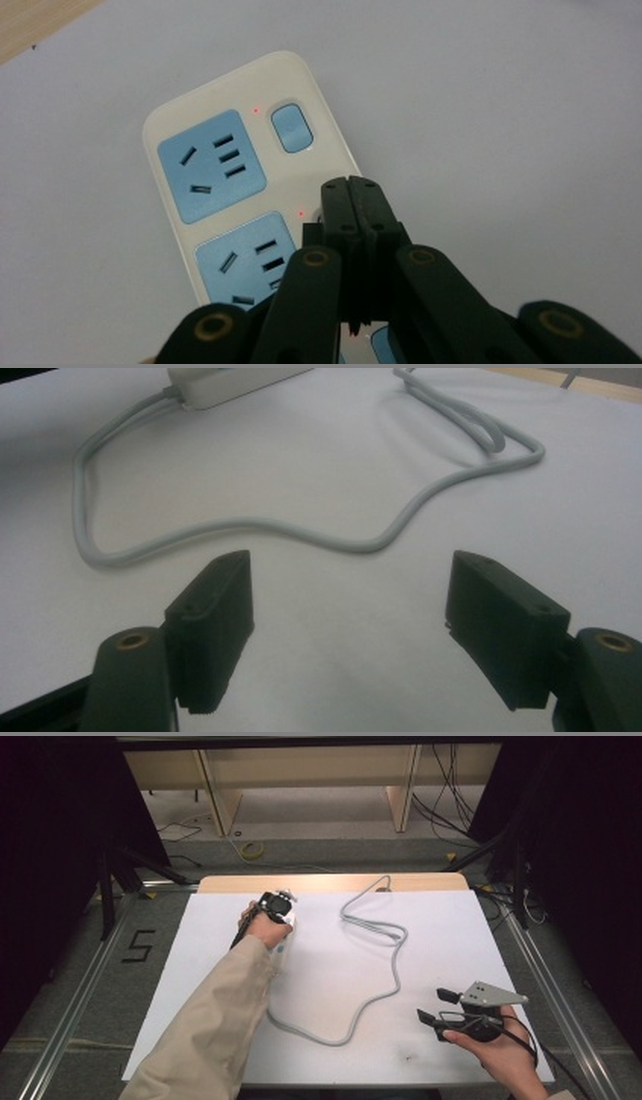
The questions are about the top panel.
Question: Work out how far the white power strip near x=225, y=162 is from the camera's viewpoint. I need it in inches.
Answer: Approximately 4.7 in.

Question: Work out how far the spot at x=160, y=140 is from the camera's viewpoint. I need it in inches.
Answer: Approximately 4.9 in.

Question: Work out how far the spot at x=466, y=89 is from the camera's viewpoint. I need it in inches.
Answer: Approximately 5.8 in.

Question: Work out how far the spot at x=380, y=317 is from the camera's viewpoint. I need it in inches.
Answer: Approximately 3.1 in.

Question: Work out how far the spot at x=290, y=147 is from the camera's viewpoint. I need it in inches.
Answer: Approximately 4.7 in.

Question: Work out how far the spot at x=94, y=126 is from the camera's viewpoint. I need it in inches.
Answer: Approximately 6.4 in.

